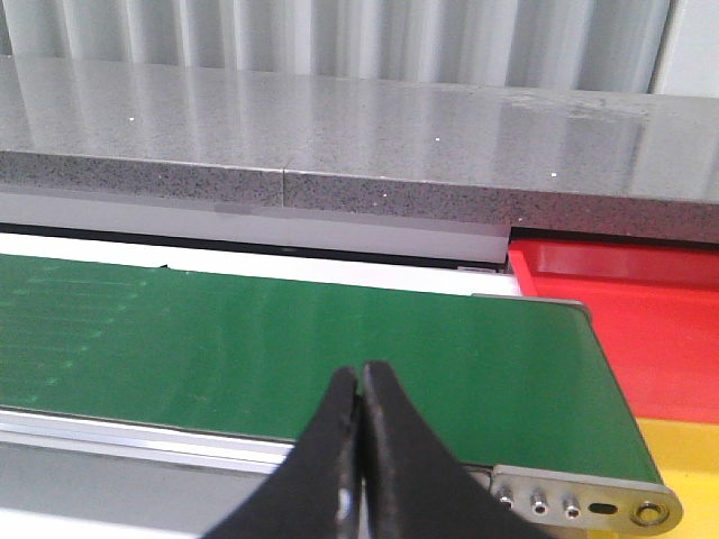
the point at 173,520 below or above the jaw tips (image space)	Below.
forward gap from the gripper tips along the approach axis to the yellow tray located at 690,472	15.6 cm.
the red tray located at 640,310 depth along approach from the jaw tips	33.7 cm.
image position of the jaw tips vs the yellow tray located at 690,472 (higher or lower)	Higher.
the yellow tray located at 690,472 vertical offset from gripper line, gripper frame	Down 15.9 cm.
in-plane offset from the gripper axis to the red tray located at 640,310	Right 24.8 cm; down 14.3 cm.
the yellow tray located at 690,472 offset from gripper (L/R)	Right 19.2 cm.
